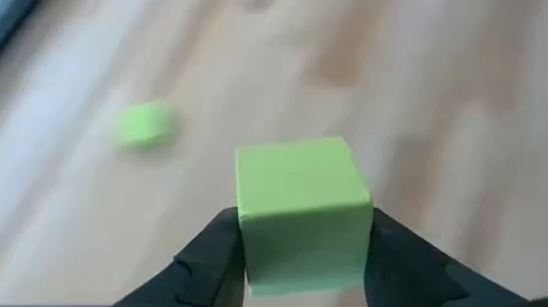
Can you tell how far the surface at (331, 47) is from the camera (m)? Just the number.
0.346
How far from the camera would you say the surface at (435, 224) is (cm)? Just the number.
29.3
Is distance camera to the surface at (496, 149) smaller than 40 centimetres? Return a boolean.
true
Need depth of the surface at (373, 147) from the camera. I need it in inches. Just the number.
12.4
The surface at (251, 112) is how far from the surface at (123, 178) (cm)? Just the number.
11.1
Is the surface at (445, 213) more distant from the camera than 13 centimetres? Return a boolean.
true
